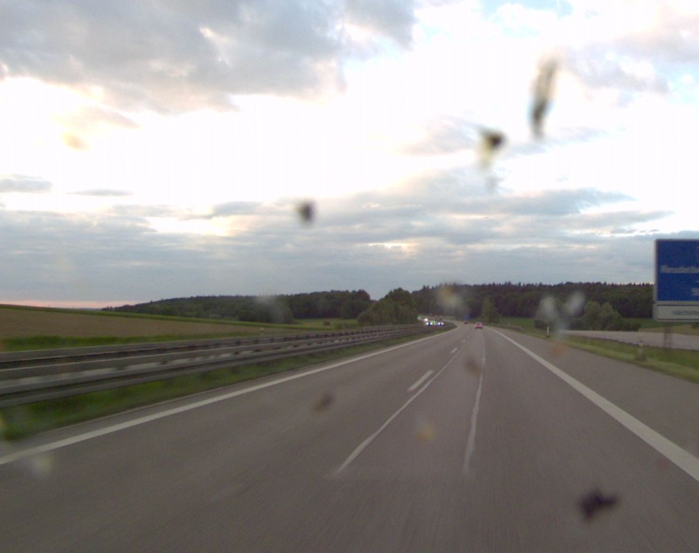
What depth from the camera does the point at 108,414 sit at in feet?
39.6

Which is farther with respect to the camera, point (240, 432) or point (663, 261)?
point (663, 261)

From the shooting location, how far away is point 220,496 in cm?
595

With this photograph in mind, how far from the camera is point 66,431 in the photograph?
10.4 m

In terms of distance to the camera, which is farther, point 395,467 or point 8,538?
point 395,467

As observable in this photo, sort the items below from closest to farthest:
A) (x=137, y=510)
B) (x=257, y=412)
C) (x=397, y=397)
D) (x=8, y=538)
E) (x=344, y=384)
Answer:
(x=8, y=538), (x=137, y=510), (x=257, y=412), (x=397, y=397), (x=344, y=384)

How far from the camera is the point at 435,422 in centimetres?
954

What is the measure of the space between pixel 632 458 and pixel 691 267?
65.6 ft

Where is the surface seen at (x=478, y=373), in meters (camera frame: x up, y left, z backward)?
(-2.80, -3.84, -18.24)

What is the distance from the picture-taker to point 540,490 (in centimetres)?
540

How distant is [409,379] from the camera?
17.1 metres

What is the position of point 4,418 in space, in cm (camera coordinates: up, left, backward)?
(-205, 480, -1034)

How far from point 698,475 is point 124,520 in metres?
5.08

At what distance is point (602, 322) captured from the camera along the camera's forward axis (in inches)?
955

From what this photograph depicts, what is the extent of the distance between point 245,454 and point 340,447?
110 centimetres

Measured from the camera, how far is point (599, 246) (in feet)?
80.3

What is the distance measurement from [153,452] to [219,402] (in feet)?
16.6

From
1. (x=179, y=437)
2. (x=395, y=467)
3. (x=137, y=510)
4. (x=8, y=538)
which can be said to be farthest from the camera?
(x=179, y=437)

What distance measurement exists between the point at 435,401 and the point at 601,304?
1480 centimetres

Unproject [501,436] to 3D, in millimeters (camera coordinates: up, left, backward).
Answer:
(-2066, -2012, -8068)

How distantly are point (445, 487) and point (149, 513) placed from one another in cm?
249

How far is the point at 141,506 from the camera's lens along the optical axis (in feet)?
18.8

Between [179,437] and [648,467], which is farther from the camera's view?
[179,437]
